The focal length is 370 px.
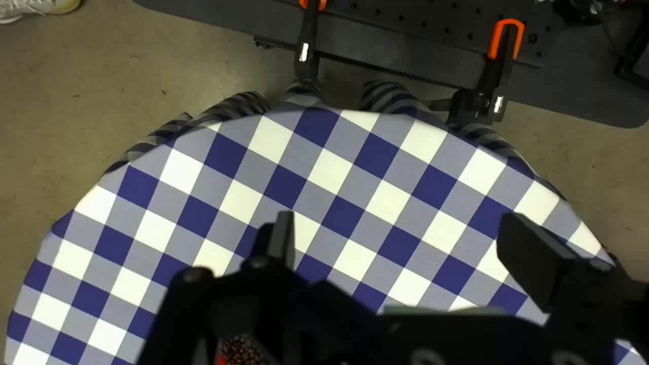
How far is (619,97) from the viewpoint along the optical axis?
443mm

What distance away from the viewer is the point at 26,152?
1.201 m

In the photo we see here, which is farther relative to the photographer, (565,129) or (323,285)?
(565,129)

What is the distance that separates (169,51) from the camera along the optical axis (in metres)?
1.123

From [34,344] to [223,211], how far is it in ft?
1.126

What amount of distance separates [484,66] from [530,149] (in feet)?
3.036

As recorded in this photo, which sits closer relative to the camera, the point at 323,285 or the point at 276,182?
the point at 323,285

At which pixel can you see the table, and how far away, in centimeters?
(350, 212), 46.5 centimeters

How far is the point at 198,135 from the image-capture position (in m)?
0.448

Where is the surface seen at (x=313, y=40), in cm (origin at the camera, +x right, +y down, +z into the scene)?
(-1.4, -16.1, 41.7)

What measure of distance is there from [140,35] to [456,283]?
111.8 cm

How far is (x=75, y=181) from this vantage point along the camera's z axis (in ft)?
4.004

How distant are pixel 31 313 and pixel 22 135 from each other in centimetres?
94.2

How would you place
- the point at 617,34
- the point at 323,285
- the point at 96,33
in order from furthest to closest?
the point at 96,33 > the point at 617,34 > the point at 323,285

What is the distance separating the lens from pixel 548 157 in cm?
123.2

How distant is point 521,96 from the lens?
44.6 centimetres

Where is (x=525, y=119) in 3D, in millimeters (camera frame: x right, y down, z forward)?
(643, -208, 1204)

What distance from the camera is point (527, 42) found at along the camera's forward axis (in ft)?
1.398
